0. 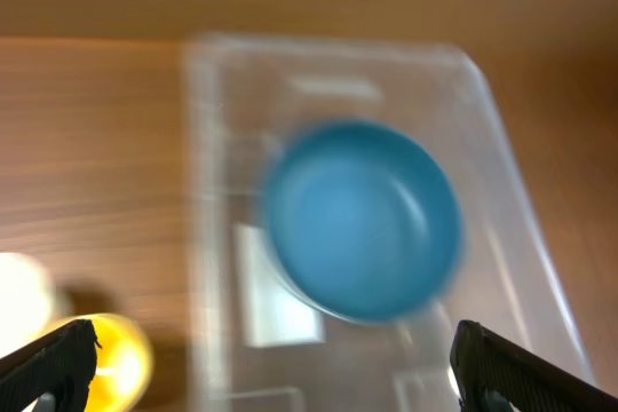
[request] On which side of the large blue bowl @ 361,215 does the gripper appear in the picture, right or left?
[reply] Left
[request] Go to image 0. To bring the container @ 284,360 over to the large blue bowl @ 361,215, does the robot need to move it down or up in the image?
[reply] Up
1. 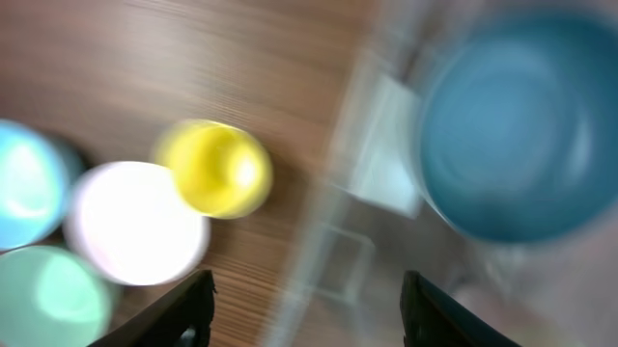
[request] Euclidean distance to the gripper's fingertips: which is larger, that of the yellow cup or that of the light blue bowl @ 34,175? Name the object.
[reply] The light blue bowl
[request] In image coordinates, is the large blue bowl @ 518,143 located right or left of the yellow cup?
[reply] Right
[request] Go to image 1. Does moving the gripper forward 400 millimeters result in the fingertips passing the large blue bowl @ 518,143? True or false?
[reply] True
